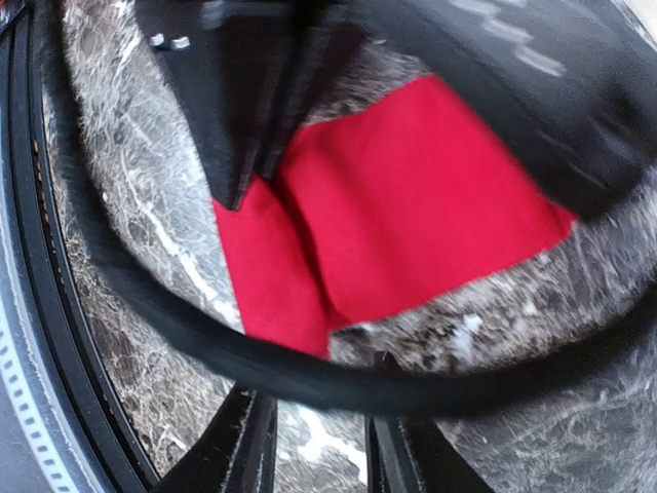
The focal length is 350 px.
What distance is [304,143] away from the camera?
134 millimetres

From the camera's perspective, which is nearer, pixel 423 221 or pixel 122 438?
pixel 423 221

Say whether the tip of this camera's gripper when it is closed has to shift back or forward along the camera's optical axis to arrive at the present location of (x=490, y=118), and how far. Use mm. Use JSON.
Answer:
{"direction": "back", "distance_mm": 46}

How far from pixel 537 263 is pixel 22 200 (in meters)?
0.298

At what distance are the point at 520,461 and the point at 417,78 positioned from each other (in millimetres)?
170

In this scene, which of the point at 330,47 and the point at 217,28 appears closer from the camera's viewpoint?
the point at 217,28

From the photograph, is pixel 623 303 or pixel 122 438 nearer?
pixel 623 303

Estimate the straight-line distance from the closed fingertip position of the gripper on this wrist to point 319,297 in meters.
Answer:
0.049

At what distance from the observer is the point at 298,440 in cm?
13.8

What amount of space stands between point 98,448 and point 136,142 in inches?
7.11

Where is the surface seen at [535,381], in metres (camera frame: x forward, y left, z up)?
(0.119, -0.090, -0.055)

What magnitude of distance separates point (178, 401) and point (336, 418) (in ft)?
0.251

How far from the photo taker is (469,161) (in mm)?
121

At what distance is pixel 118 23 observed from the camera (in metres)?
0.171

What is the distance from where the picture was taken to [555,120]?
0.029 m

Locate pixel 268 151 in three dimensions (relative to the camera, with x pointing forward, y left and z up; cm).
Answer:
(11.2, 1.6, 3.1)

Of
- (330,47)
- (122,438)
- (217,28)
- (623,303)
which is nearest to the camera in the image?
(217,28)

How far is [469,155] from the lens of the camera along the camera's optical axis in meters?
0.121

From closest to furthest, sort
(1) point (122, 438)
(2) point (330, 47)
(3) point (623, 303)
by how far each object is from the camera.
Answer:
(2) point (330, 47)
(3) point (623, 303)
(1) point (122, 438)

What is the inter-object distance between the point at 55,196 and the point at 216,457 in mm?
203

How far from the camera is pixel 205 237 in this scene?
0.149 meters

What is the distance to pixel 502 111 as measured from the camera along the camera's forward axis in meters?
0.033

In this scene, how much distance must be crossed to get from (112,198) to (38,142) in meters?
0.097

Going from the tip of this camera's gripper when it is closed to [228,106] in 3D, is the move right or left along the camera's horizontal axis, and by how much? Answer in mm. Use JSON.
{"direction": "left", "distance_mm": 24}

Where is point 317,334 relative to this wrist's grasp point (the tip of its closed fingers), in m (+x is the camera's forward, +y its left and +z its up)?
(0.042, 0.001, -0.001)

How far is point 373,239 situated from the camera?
5.05 inches

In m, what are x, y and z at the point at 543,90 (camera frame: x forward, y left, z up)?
(0.029, -0.023, 0.016)
